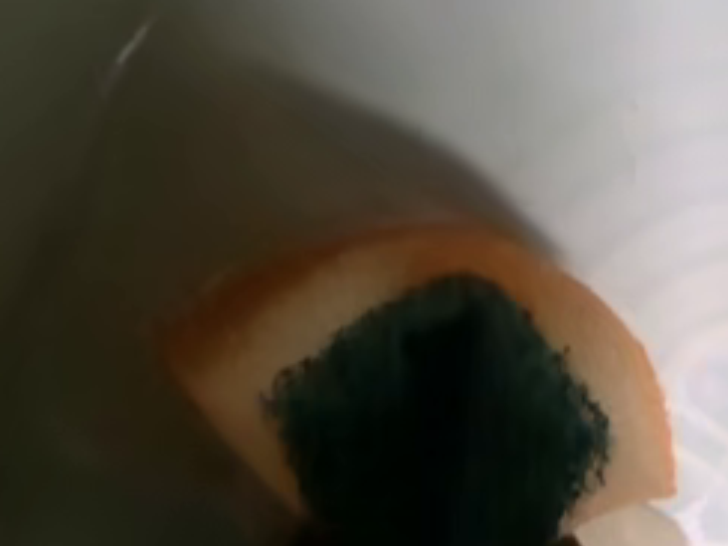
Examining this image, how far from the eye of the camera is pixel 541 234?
9.9 centimetres

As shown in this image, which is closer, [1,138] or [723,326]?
[1,138]

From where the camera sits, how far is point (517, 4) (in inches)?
3.68

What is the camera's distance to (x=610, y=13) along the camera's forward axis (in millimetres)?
96

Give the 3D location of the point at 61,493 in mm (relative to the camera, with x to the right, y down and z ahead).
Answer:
(-27, 20, 92)

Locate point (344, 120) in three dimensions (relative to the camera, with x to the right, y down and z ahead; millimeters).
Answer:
(-2, -14, 91)

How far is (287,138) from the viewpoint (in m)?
0.09

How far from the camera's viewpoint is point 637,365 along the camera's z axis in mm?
103

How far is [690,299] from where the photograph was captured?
0.10 meters

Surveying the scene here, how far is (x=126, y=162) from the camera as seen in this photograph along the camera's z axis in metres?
0.09

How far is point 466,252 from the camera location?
0.09 m

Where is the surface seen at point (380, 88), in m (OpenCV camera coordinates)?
(0.002, -0.018, 0.092)

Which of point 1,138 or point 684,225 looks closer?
point 1,138

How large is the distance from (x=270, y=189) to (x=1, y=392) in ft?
0.10

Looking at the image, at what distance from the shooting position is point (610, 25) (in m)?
0.10

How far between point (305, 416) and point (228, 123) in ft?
0.09
